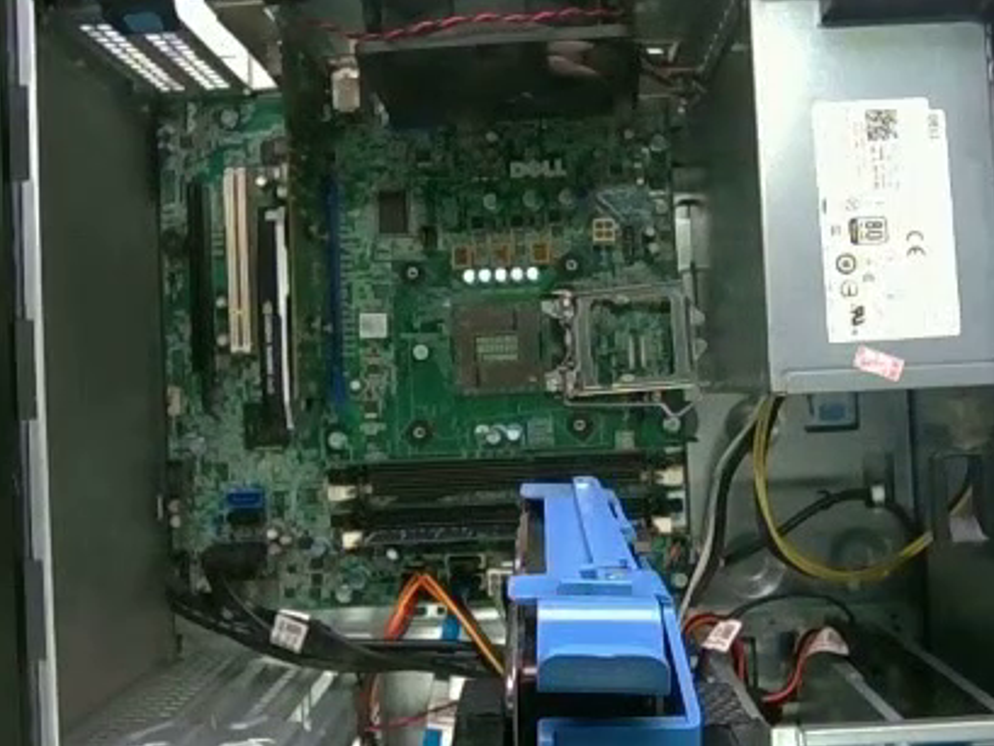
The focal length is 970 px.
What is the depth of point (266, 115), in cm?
46.0
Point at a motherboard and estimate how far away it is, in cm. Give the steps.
Pixel: (424, 319)
Endpoints: (165, 353), (692, 343)
Size in the image = √((692 − 165)² + (353 − 343)²) = 527 px
True size ≈ 24.8 cm
Depth = focal length × true size / size in the image = 970 × 24.8 / 527 = 45.6 cm
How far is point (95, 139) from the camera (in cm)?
38.0
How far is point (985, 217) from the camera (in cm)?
30.9
